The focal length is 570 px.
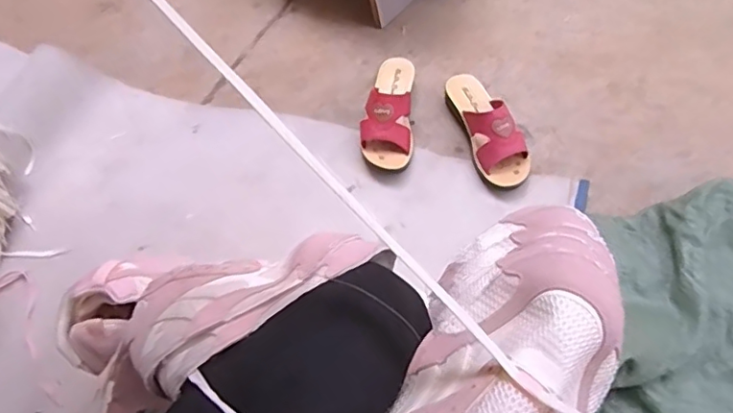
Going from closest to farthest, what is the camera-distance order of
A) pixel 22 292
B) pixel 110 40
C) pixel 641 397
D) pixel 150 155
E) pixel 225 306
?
pixel 225 306 → pixel 641 397 → pixel 22 292 → pixel 150 155 → pixel 110 40

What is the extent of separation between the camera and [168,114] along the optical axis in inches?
40.00

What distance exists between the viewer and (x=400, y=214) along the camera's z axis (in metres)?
0.906

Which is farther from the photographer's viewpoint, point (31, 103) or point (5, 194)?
point (31, 103)

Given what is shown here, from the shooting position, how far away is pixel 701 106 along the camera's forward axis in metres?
0.958

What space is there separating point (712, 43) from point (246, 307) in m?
1.004

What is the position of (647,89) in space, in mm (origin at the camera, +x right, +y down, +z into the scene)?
(487, -202, 985)

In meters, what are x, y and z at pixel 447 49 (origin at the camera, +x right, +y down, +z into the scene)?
(0.149, -0.289, 1.046)

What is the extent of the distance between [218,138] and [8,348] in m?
0.451

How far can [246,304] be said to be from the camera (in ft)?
1.344

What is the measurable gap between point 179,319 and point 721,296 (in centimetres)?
74.4

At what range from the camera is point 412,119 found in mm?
972

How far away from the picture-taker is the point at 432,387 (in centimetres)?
35.8

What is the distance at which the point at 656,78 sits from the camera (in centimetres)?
99.4

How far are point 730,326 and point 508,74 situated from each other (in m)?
0.521

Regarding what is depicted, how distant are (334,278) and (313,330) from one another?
0.043m

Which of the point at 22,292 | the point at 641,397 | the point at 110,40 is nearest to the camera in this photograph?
the point at 641,397

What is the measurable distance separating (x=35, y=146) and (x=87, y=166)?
4.15 inches

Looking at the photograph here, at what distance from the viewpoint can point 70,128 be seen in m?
1.009

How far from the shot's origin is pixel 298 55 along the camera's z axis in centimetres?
106.3

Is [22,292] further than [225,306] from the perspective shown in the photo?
Yes

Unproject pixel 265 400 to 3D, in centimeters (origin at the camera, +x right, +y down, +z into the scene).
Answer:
(-6.2, 11.9, 35.0)

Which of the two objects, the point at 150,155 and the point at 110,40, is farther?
the point at 110,40
